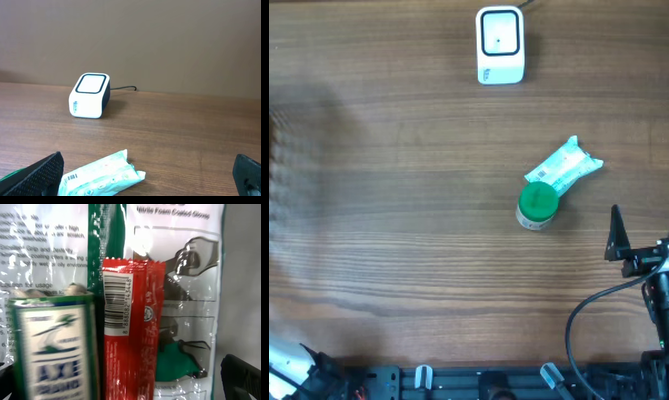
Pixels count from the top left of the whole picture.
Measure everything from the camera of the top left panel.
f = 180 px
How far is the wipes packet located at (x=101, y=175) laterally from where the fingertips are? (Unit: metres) 0.072 m to the left.
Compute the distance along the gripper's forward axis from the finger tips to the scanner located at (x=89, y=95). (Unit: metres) 0.341 m.
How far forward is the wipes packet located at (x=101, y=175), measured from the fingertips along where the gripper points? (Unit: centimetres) 12.0 cm.
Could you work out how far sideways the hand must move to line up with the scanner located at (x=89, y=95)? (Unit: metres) 0.154 m to the left.
